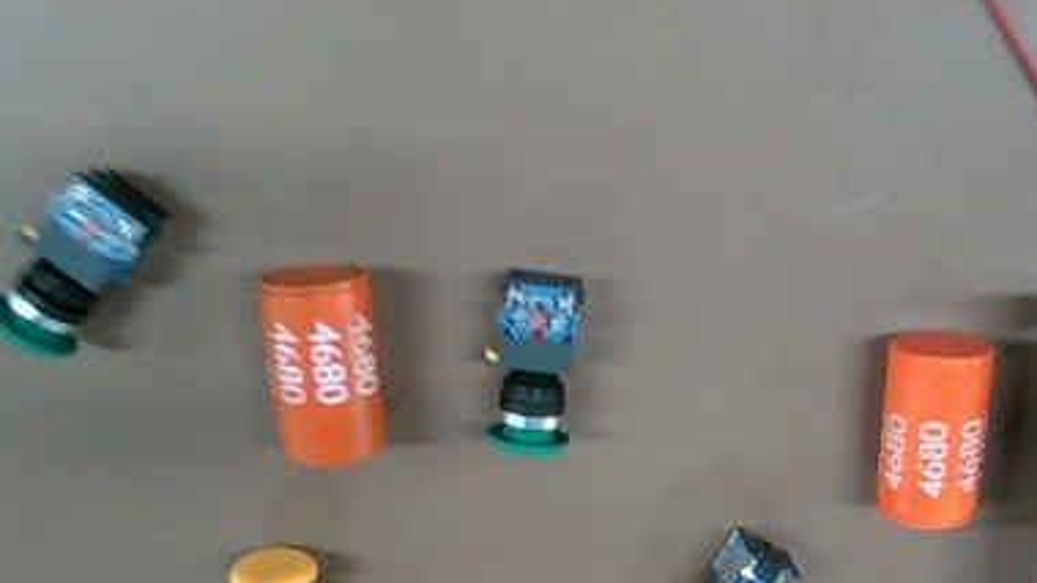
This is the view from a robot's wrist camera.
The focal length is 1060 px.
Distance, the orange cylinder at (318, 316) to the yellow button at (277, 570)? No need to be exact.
14cm.
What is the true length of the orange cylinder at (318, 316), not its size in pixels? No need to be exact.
8cm.
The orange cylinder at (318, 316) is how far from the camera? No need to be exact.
44cm.
